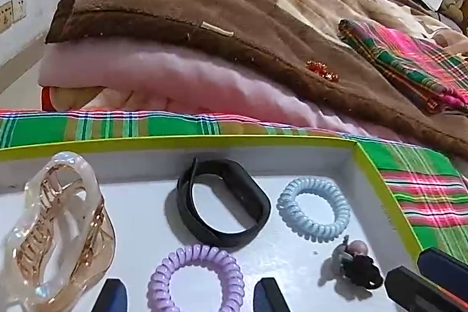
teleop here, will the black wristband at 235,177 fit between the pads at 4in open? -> yes
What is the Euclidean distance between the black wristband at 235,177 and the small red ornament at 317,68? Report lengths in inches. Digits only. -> 13.0
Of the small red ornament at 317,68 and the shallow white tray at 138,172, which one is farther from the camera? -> small red ornament
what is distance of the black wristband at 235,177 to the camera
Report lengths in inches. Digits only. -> 9.2
